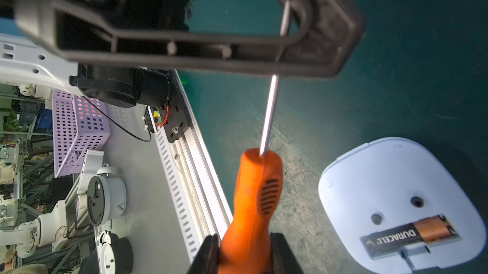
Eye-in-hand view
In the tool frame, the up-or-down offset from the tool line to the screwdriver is 3.9 centimeters up.
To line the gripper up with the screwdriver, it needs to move 0.4 centimeters right.
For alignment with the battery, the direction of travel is right.
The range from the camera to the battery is 13.6 centimeters.
